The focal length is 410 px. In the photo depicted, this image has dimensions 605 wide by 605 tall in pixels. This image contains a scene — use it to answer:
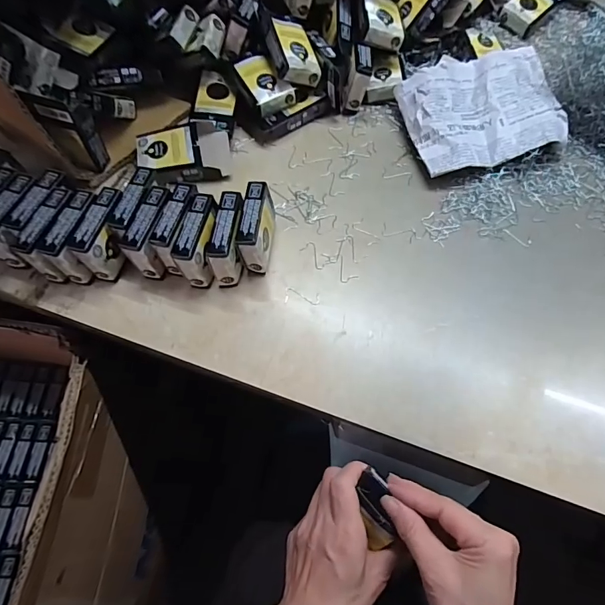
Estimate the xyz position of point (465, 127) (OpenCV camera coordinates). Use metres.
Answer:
(0.193, -0.203, 0.482)

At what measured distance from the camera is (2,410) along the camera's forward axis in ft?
1.863

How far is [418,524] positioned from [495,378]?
0.161 metres

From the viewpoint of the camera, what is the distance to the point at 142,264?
0.416 meters

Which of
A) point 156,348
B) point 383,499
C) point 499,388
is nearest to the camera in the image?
point 383,499

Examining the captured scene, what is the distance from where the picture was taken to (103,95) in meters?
0.495

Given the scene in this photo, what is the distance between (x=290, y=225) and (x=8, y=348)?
0.407 m

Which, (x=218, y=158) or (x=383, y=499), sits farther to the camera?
(x=218, y=158)

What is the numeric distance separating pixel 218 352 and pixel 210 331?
0.076 ft

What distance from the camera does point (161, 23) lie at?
21.08 inches

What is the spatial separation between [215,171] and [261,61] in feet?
0.479

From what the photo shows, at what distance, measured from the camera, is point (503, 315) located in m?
0.396

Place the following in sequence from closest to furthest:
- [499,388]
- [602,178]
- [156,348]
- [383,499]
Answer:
[383,499]
[499,388]
[156,348]
[602,178]

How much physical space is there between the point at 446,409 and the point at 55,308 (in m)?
0.386

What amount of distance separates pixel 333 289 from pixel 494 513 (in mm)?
760

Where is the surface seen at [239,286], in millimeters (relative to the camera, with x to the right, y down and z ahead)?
(-61, -14, 431)

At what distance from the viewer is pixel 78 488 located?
43.9cm

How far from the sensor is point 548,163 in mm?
479

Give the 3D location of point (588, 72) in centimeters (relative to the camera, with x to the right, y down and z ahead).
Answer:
(33.3, -26.6, 46.7)

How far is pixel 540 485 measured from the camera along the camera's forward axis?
0.318 meters

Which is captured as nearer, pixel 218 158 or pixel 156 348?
pixel 156 348

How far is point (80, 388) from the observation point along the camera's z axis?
44.8 centimetres
